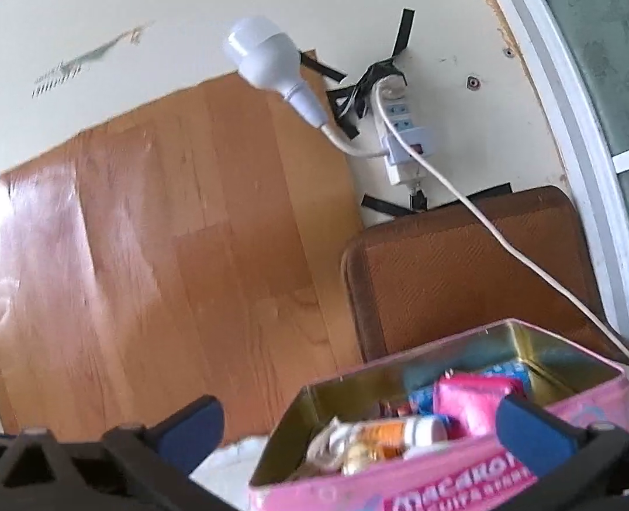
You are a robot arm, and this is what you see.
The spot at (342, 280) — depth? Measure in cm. ~59.6 cm
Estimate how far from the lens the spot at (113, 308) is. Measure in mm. ~612 mm
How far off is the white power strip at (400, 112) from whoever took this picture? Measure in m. ~0.574 m
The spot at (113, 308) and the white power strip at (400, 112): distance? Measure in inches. ~19.9 in
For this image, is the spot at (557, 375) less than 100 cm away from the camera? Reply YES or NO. YES
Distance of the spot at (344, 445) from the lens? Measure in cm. ~37.3 cm
